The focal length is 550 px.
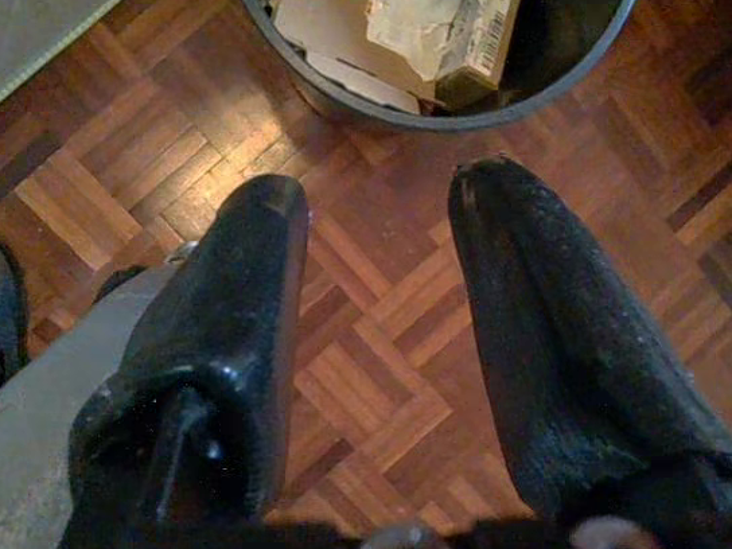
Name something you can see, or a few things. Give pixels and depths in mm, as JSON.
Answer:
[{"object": "bin", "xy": [486, 53], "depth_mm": 456}]

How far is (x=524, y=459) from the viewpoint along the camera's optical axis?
6.7 centimetres

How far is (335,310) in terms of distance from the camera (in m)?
0.67

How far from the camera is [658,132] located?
2.255 ft

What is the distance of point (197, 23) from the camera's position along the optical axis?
58.6cm

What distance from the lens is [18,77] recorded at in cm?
54.9

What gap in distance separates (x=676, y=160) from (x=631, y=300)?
2.459 ft

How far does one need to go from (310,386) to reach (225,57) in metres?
0.40

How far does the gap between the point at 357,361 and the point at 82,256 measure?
34.2 cm

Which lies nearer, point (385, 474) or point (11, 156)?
point (11, 156)

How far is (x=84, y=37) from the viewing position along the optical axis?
0.57m

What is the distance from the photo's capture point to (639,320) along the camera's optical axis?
0.201 feet

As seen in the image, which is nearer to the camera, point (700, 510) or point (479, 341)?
point (700, 510)

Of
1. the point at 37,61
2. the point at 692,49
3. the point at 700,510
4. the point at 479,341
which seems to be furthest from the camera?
the point at 692,49

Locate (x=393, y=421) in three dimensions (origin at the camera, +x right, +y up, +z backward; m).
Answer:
(0.034, -0.188, -0.698)

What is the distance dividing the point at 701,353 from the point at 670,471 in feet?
2.69

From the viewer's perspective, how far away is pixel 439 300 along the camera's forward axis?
67.7 cm

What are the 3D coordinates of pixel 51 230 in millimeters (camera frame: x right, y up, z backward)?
(-355, 49, -609)
